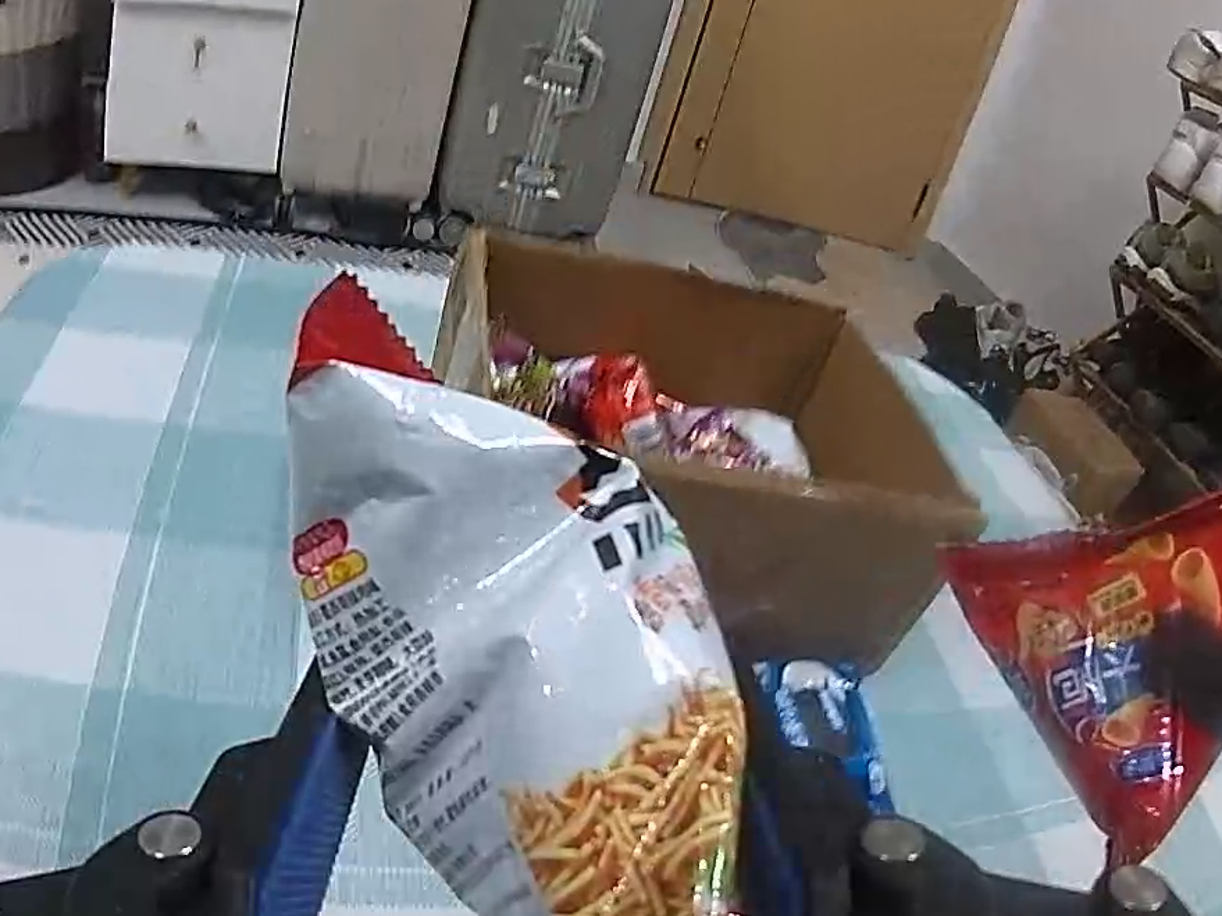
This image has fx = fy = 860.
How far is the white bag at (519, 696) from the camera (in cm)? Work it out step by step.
Actual size ≈ 4.7 cm
Edge pixels: (375, 749), (717, 624)
Apparent size = √((717 - 375)² + (749 - 624)²) = 364 px
Depth = focal length × actual size / apparent size = 860 × 4.7 / 364 = 11.1 cm
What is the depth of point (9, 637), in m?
0.303
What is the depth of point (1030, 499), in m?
0.632
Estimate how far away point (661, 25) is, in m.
1.864
